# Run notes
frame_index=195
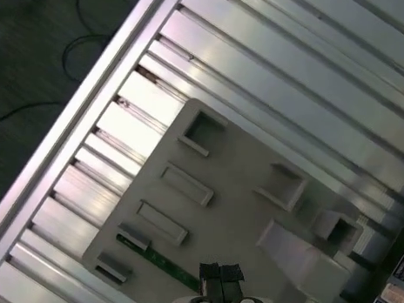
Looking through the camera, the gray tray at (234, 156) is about 35.7 cm away.
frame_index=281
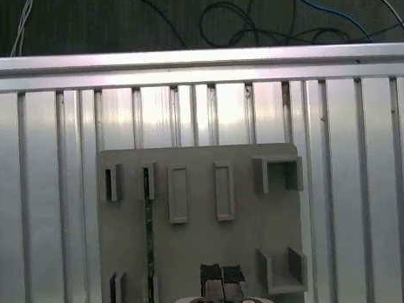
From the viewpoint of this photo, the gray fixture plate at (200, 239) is 35.2 cm away.
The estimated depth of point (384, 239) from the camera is 37.0 cm.
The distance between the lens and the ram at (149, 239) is 33.5 cm.
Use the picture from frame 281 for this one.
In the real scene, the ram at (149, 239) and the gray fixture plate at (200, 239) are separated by 5.2 cm, point to point.
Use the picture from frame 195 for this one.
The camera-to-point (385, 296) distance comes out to 33.9 cm.
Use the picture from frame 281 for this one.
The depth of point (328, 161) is 37.3 cm.
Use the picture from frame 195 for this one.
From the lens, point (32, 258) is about 35.3 cm away.
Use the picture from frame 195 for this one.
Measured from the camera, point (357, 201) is 36.9 cm away.
